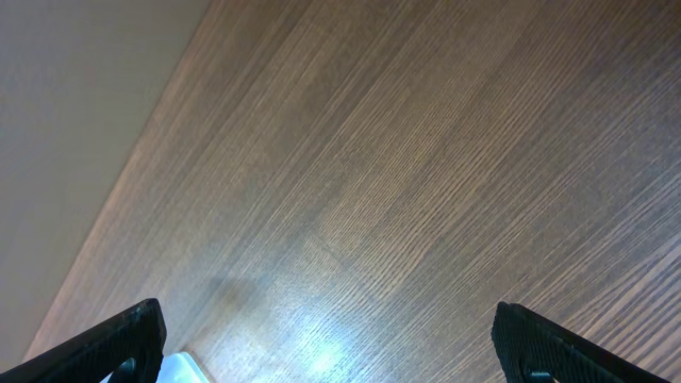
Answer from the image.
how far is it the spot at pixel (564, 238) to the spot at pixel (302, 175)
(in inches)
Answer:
About 9.3 in
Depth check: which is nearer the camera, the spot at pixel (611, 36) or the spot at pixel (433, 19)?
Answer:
The spot at pixel (611, 36)
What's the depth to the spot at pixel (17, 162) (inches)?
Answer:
About 15.6 in
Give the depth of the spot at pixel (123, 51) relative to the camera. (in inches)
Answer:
About 15.8 in
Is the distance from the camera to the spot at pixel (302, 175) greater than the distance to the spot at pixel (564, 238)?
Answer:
Yep
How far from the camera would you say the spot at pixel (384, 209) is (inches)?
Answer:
About 12.5 in
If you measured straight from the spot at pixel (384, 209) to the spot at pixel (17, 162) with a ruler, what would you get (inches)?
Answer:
About 16.7 in
